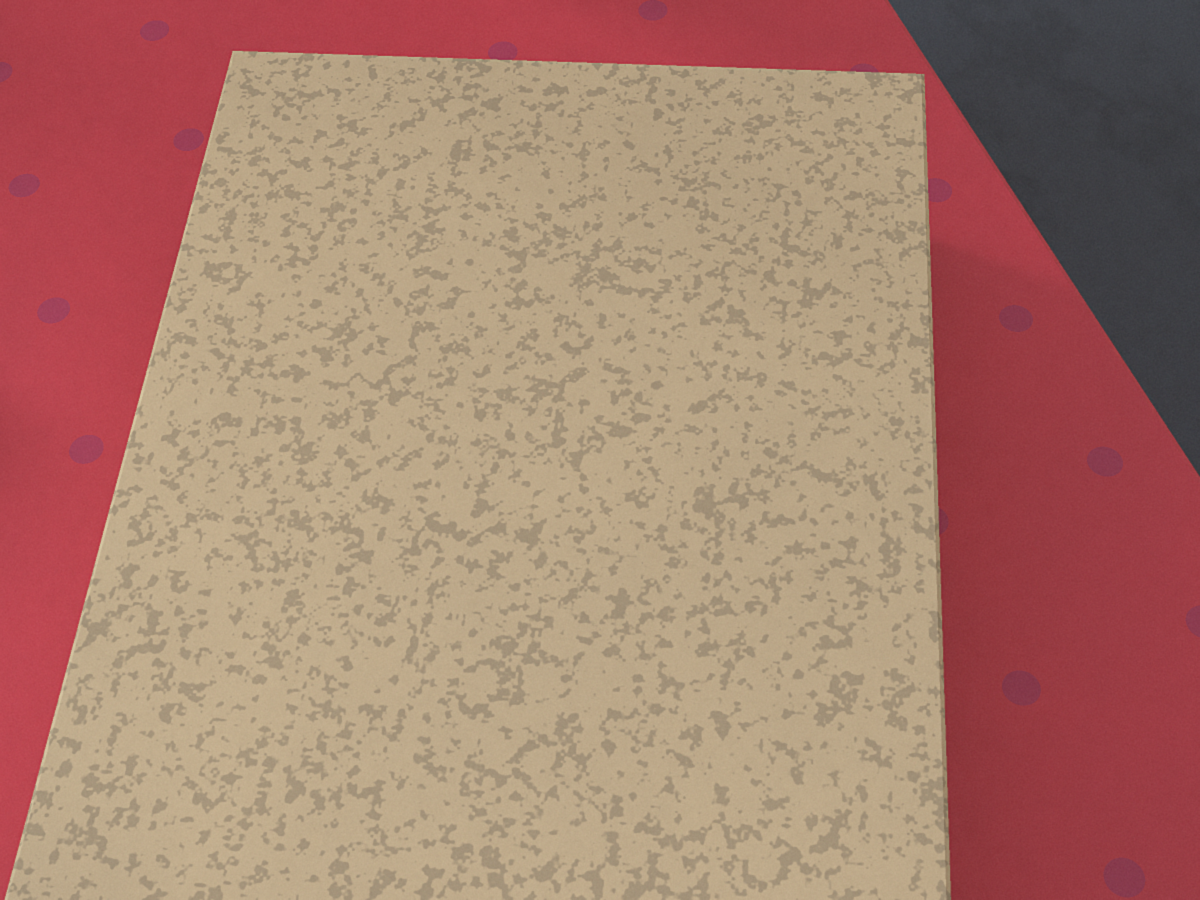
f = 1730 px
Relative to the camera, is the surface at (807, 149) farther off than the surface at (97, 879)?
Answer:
yes
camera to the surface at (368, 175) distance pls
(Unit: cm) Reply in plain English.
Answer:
The distance between the lens and the surface at (368, 175) is 34.9 cm.
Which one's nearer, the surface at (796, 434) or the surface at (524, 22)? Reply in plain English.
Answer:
Comparing how far the surface at (796, 434) and the surface at (524, 22) are from the camera, the nearer is the surface at (796, 434).
